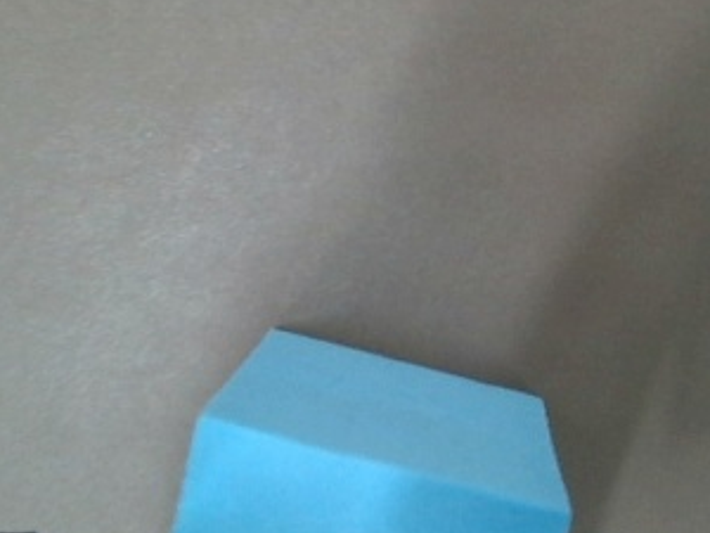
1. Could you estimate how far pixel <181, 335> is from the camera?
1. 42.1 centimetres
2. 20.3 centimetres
2. 20.3 centimetres
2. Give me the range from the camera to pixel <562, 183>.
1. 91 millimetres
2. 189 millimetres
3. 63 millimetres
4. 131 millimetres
2. 189 millimetres
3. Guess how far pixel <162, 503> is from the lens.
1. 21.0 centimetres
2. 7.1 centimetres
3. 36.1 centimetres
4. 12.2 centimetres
1. 21.0 centimetres
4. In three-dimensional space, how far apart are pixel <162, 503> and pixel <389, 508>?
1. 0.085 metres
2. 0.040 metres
1. 0.085 metres
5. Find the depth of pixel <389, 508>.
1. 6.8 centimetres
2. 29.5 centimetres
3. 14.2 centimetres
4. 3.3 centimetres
3. 14.2 centimetres
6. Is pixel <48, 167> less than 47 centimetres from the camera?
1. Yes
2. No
1. Yes
